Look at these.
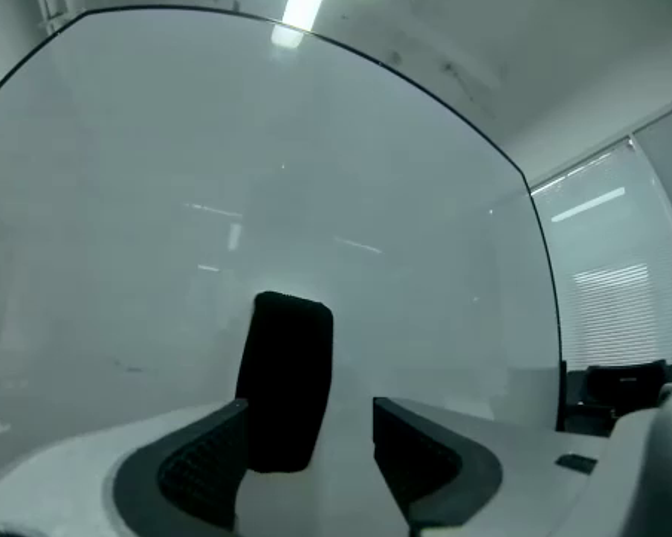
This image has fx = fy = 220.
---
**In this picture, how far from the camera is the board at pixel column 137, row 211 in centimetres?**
12.6

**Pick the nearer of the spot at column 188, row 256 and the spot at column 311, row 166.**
spot at column 188, row 256

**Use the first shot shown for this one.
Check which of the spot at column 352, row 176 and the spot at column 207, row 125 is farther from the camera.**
spot at column 352, row 176

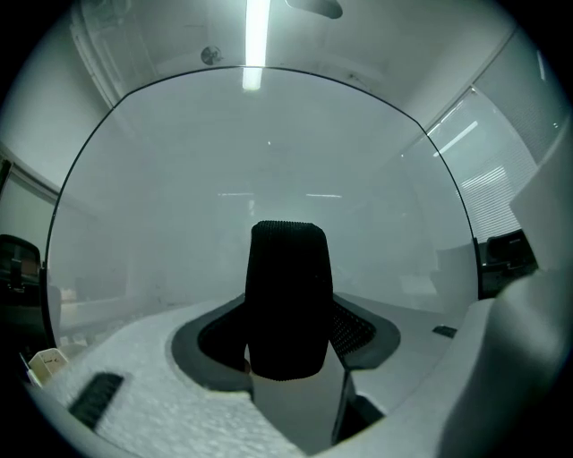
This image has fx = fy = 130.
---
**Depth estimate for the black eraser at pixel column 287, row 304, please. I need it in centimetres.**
8.8

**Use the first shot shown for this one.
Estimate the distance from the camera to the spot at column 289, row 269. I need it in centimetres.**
16.7

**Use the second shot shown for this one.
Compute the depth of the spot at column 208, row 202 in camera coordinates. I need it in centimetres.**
10.8

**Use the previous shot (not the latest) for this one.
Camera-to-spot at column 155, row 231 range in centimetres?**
12.9

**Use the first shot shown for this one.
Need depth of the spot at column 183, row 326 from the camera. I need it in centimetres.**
12.2

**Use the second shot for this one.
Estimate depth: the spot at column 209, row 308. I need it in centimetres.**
9.5

